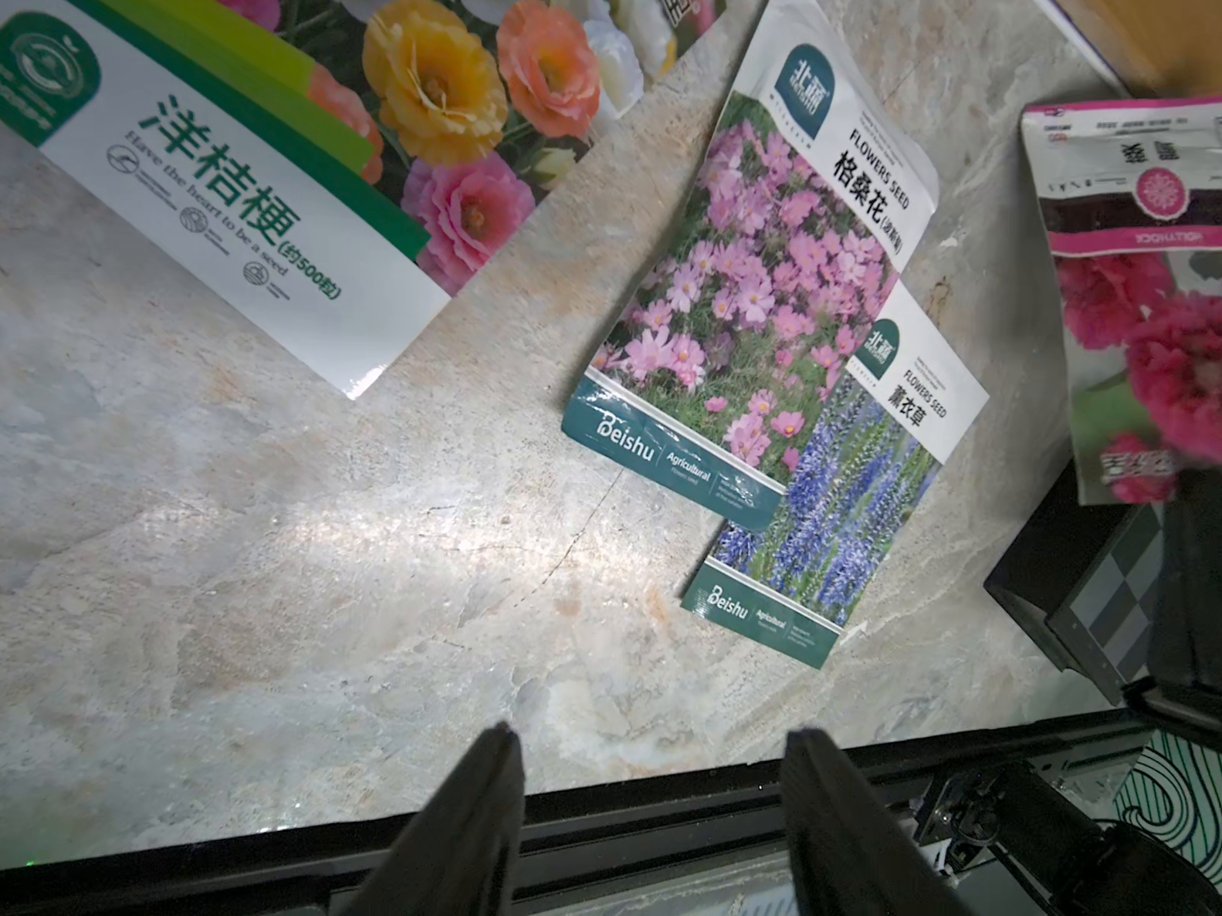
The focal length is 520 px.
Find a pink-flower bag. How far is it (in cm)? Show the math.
Location: (1189, 335)
Opposite edges: (1151, 100), (1209, 467)
Apparent size = √((1209 - 1151)² + (467 - 100)²) = 372 px
Actual size ≈ 16.2 cm
Distance from the camera = focal length · actual size / apparent size = 520 · 16.2 / 372 = 22.6 cm
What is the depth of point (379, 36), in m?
0.140
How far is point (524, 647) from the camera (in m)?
0.219
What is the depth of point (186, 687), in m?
0.171
